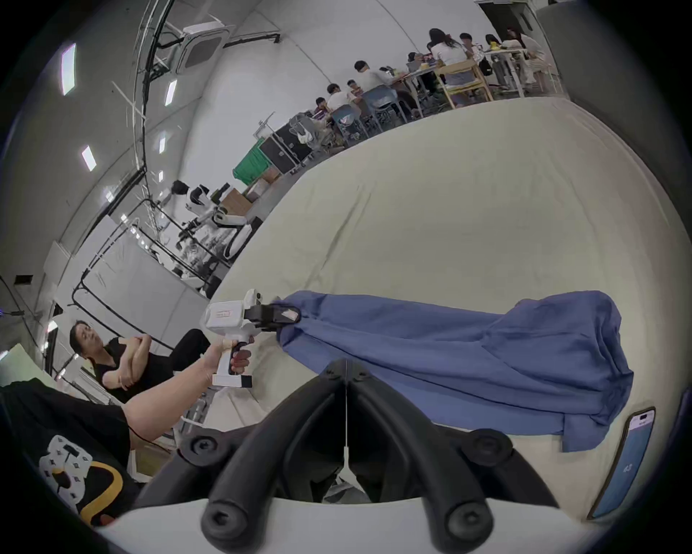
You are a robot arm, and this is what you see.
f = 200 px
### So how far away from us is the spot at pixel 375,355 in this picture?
11.9 inches

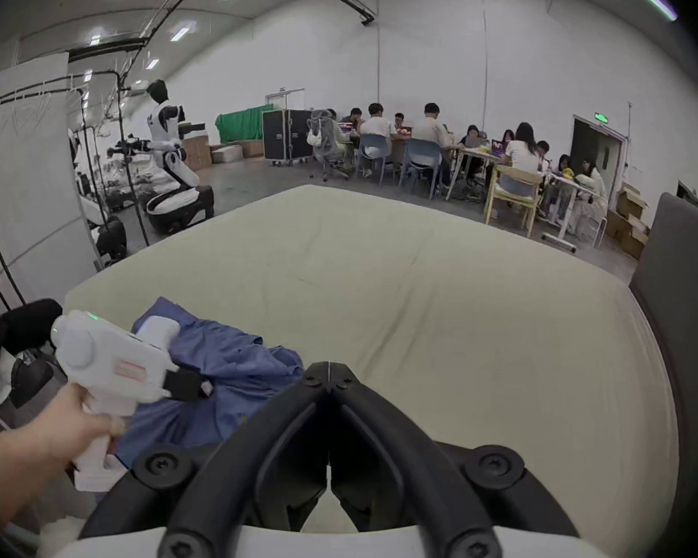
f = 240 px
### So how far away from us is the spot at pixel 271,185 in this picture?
136.0 inches

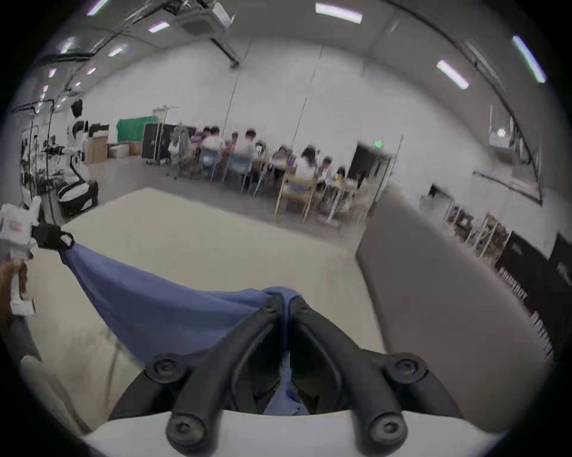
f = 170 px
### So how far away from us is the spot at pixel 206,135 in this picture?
156.3 inches

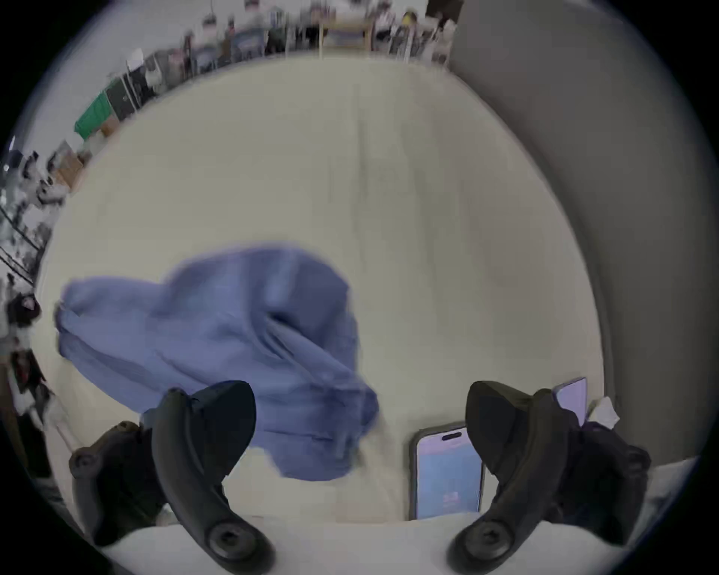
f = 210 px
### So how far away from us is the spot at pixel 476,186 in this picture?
10.8 inches

